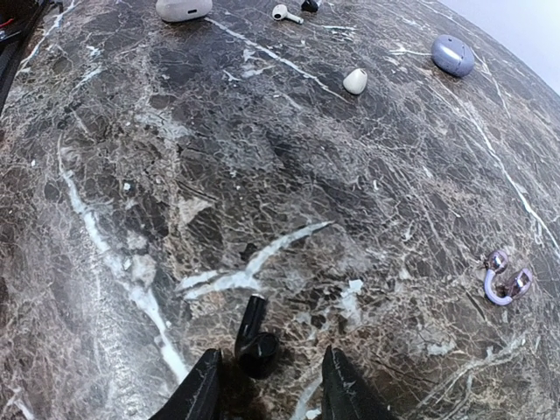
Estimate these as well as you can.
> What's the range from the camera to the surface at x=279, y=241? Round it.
approximately 0.13 meters
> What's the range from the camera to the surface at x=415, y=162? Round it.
approximately 0.16 meters
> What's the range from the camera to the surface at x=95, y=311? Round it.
approximately 0.10 meters
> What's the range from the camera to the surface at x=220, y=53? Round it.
approximately 0.21 meters
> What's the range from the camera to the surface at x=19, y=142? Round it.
approximately 0.14 meters
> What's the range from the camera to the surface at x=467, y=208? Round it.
approximately 0.15 meters
